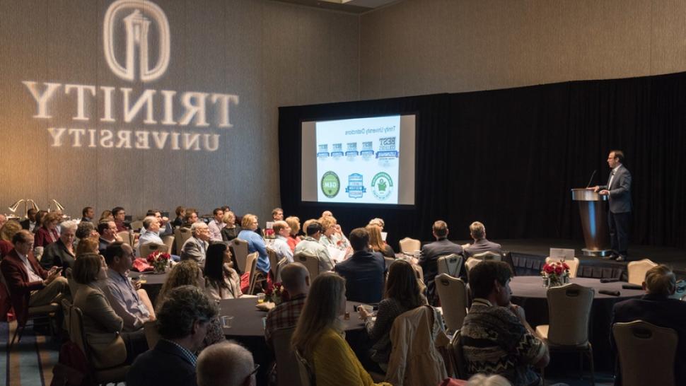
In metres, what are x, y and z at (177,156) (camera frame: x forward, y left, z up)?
(15.21, 3.50, 0.77)

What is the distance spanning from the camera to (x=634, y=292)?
6.25 m

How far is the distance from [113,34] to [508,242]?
8.69 m

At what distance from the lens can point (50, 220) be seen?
9.12m

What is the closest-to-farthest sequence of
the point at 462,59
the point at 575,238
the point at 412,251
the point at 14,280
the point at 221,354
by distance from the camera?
the point at 221,354 < the point at 14,280 < the point at 412,251 < the point at 575,238 < the point at 462,59

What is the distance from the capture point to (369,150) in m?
14.4

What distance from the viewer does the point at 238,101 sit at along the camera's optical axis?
1605 centimetres

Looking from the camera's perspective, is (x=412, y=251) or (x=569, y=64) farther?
(x=569, y=64)

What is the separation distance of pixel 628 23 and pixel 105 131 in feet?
32.3

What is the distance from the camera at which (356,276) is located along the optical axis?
6.18m

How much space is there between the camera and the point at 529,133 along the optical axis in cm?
1275

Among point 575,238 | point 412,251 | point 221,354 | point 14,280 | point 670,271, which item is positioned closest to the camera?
point 221,354

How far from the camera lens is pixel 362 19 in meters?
17.7

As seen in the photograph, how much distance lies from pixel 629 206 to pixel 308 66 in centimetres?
975

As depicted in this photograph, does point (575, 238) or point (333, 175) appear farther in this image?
point (333, 175)

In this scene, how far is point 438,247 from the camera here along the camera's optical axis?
808cm

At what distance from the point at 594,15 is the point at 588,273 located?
5.20 m

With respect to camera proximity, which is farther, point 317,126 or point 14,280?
point 317,126

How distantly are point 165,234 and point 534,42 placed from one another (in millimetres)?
7419

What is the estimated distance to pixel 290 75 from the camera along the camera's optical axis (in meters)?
16.8

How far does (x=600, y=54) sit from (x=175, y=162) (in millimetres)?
8600

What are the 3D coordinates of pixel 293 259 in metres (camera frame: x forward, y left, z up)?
(8.00, 0.55, -0.73)

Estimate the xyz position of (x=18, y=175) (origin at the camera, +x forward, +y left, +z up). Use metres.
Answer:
(13.34, 6.01, 0.32)
